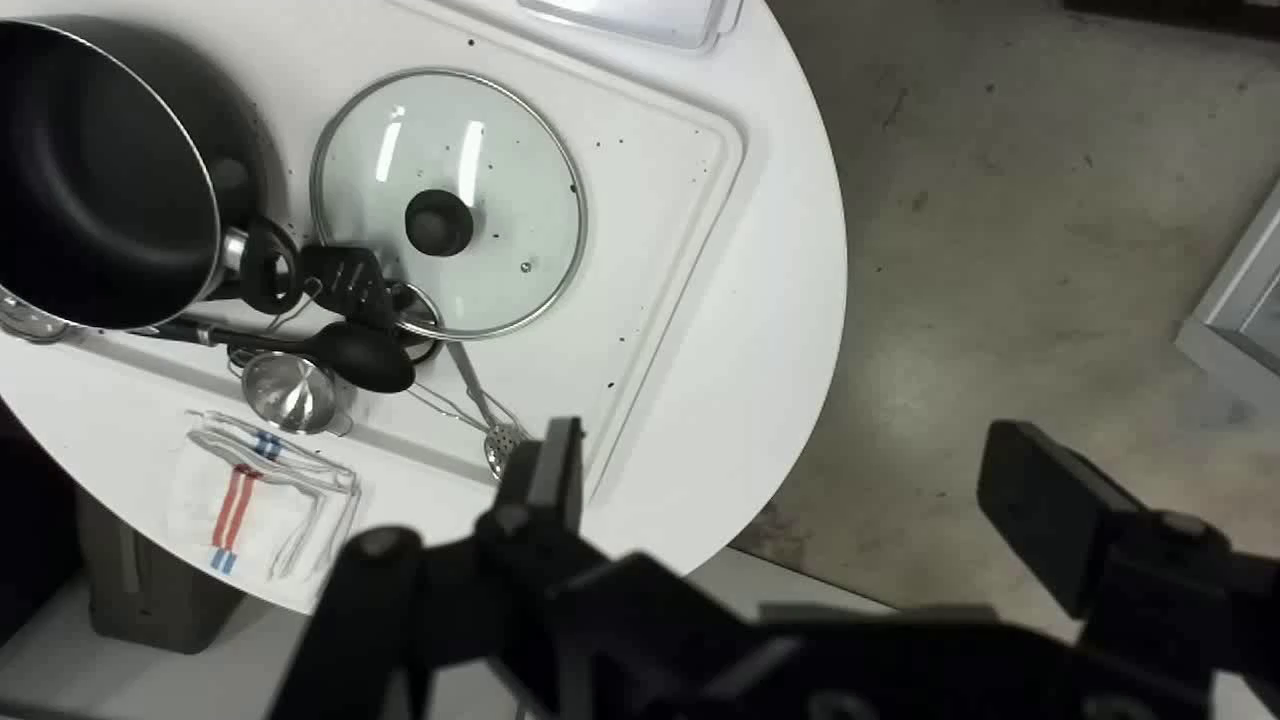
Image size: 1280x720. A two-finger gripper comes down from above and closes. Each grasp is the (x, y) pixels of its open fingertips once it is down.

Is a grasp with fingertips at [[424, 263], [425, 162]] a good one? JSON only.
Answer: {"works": true}

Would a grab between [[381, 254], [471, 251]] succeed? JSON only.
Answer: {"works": false, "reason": "blocked"}

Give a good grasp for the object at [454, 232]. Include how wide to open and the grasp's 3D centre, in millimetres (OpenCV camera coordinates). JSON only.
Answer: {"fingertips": [[417, 182], [468, 252]], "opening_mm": 71, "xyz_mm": [-170, -124, 632]}

